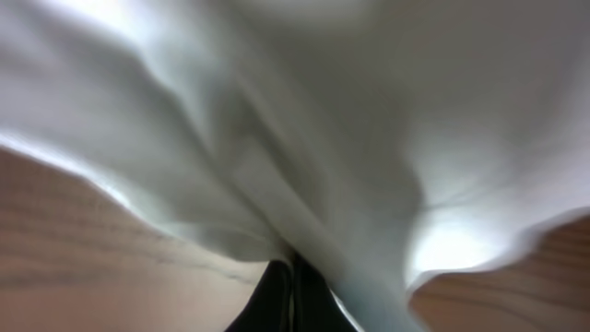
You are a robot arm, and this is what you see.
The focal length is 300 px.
Prompt: what is distance of the spot at (42,255) to the camera
In centimetres, please. Format: JSON
Response: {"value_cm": 11.1}

Prompt: How much distance separates the camera from the spot at (114,173) (centimetres)? Format: JSON
Response: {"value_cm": 10.0}

Prompt: need distance the spot at (428,252) to the spot at (40,265)
In centimetres, please. Format: JSON
Response: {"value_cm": 14.8}

